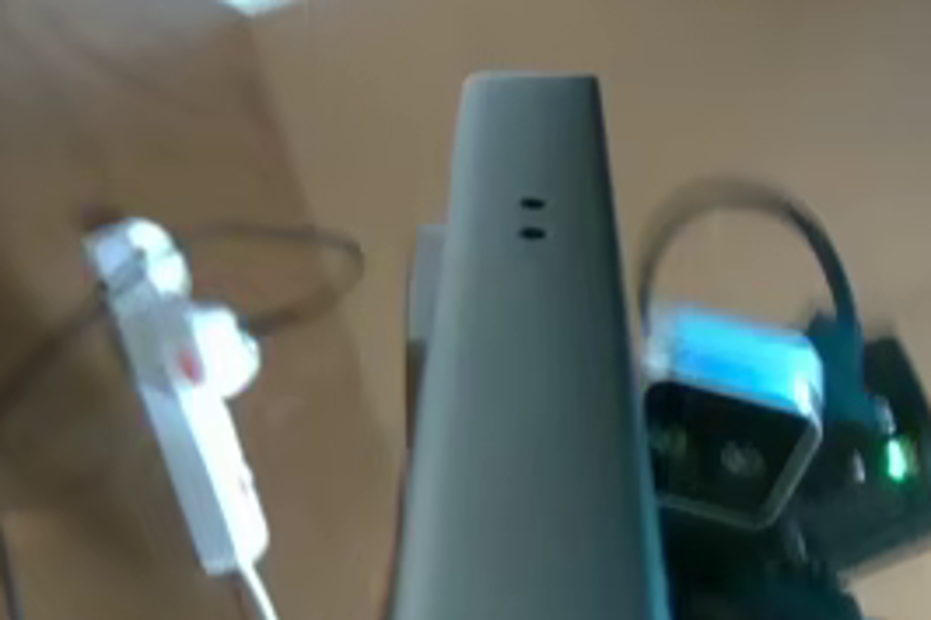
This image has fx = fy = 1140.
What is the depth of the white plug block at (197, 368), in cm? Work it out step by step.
Actual size ≈ 20.5 cm
Endpoints: (143, 220), (262, 546)
Size in the image = √((262 − 143)² + (546 − 220)²) = 347 px
Depth = focal length × actual size / size in the image = 1140 × 20.5 / 347 = 67.3 cm
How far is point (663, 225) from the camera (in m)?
1.013
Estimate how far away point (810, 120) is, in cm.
97.8
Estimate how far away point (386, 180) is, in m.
1.047
